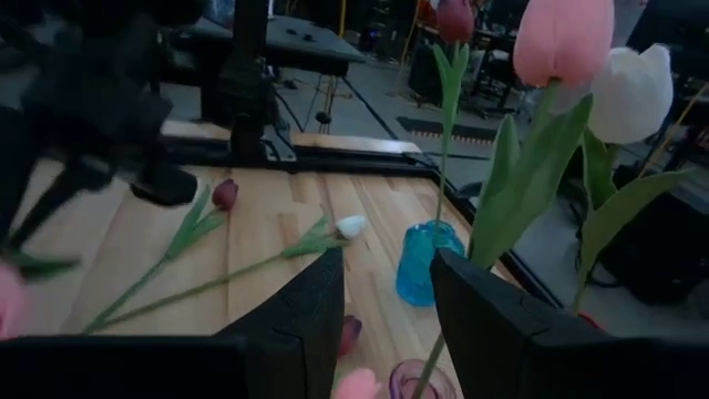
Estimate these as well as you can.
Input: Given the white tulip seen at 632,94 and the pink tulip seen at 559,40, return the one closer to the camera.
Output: The pink tulip is closer to the camera.
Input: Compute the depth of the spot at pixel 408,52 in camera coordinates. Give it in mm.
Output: Around 4984mm.
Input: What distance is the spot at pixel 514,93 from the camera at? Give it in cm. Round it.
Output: It's about 473cm away.
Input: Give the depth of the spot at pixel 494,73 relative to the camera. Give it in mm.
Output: I'd estimate 4550mm.
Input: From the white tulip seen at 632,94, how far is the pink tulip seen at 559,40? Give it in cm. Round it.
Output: ~5cm
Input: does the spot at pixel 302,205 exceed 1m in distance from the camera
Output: No.
